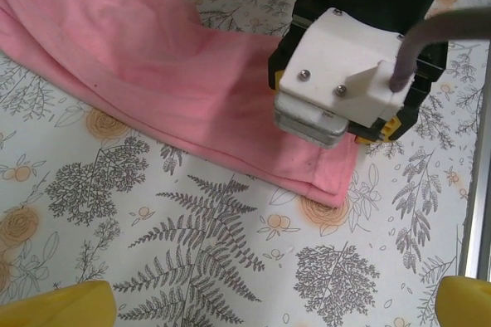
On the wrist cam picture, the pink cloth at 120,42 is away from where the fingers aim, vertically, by five centimetres up.
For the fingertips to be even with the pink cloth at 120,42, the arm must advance twenty-six centimetres.
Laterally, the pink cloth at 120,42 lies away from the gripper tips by fourteen centimetres to the left.
